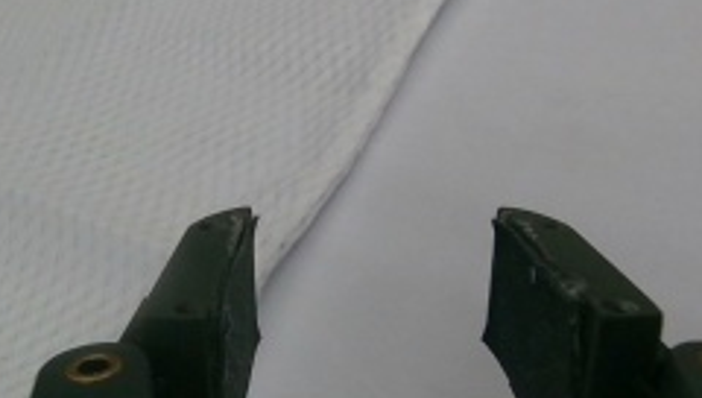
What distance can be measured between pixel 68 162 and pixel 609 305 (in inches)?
8.61

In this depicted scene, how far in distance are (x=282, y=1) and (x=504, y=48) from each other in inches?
4.26

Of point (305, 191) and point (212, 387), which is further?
point (305, 191)

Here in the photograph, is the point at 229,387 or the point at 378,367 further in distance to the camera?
the point at 378,367

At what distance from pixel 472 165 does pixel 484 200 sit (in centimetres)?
1.6

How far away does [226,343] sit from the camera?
7.6 cm

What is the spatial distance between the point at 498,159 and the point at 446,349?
7.5 cm

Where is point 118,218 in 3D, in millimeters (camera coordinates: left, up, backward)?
(80, -7, -218)

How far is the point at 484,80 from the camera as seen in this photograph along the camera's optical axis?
0.246 m

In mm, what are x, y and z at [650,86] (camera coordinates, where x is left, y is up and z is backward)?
(-107, 40, -232)

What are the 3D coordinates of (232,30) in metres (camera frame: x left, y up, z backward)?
(0.054, 0.076, -0.291)

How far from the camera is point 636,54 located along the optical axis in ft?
0.804

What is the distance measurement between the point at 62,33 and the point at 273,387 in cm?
22.8

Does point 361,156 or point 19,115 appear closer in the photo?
point 361,156

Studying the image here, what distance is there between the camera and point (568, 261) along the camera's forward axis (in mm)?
85

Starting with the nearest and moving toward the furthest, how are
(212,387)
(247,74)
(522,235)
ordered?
(212,387) → (522,235) → (247,74)

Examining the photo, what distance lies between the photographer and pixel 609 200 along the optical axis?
19.8 centimetres

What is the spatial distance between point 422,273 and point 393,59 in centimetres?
10.6

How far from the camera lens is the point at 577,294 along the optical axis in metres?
0.078

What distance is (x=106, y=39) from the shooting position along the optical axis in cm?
30.2

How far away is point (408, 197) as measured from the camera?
20.9 centimetres

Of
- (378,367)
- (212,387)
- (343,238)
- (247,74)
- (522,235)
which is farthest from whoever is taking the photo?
(247,74)

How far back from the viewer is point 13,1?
0.343 meters
